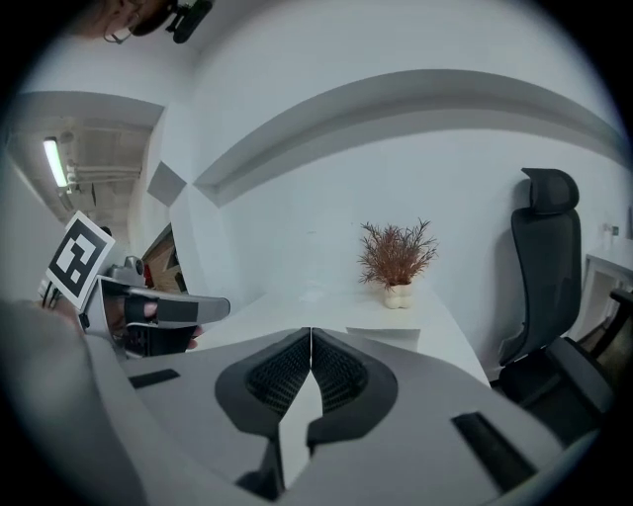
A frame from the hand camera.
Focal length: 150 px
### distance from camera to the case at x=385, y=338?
about 0.268 m

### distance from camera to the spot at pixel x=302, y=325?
about 0.444 m

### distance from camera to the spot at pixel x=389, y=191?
about 0.464 m

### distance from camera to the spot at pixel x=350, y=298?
about 0.545 m

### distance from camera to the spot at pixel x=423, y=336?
about 0.277 m

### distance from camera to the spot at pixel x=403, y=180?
about 0.438 m

